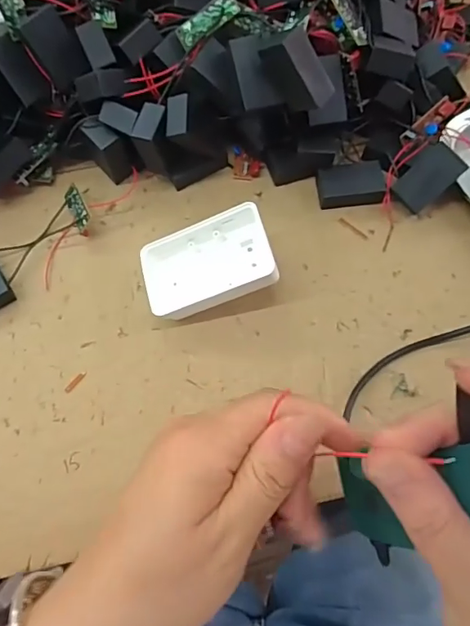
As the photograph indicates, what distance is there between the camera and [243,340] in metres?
0.337

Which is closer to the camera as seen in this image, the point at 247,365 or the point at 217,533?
the point at 217,533

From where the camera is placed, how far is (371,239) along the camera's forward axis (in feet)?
1.195

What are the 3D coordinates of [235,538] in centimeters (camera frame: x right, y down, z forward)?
(0.0, 7.9, 17.0)

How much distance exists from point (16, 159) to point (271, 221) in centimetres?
20.2

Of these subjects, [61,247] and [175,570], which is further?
[61,247]

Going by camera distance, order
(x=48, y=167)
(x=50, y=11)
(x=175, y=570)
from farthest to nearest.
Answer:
(x=48, y=167) → (x=50, y=11) → (x=175, y=570)

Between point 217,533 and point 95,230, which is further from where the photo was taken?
point 95,230

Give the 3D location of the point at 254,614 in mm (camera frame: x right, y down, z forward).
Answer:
(18, 285, 465)

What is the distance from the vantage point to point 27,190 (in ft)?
1.234

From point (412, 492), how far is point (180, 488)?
7.9 centimetres

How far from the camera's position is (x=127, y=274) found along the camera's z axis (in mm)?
354

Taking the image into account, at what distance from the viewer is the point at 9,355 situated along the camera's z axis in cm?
33.3

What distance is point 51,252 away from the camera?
1.183 feet

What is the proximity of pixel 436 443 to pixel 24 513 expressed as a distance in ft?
0.830

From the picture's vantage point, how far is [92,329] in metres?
0.341

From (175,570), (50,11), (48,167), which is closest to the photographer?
(175,570)

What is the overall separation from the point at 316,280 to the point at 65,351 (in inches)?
7.42

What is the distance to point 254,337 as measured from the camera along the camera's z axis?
1.109 feet

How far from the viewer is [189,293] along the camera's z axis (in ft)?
1.075

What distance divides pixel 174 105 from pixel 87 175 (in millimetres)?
108

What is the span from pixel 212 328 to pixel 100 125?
17.1cm

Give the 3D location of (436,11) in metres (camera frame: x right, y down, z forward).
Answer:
(0.165, -0.247, 0.386)
